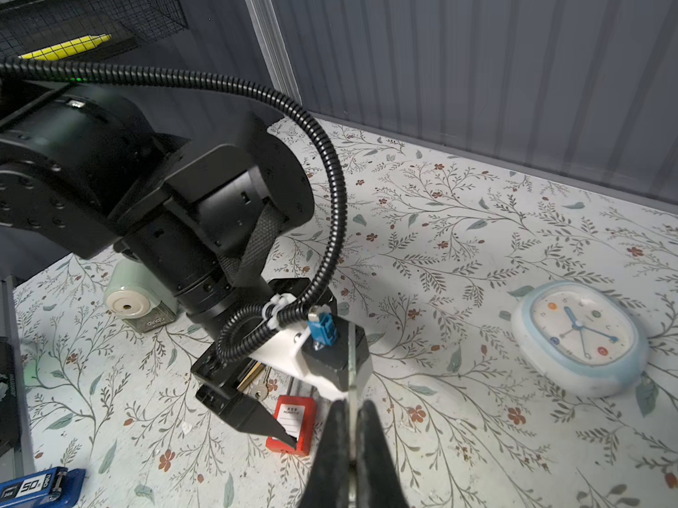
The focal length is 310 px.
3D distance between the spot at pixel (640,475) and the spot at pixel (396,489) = 310 mm.
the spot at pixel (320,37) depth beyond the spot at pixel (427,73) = 140 mm.
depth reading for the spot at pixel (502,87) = 477 mm.
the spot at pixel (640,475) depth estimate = 240 mm.
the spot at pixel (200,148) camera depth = 178 mm.
